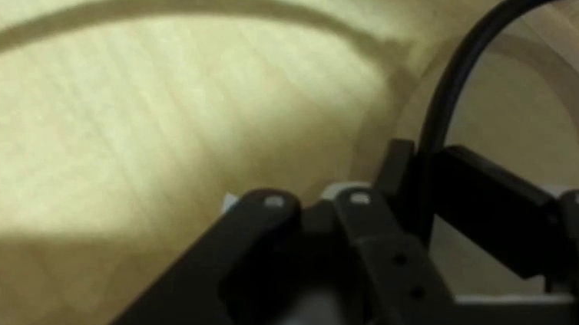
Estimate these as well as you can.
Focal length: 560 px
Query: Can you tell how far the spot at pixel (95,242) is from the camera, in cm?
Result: Roughly 16.7 centimetres.
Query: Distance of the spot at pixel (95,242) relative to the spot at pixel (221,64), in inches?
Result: Roughly 2.7 inches.
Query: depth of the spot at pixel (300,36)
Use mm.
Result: Roughly 197 millimetres.
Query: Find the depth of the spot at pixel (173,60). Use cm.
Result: Roughly 19.1 centimetres.
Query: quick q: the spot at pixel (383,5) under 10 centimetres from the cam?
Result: No.
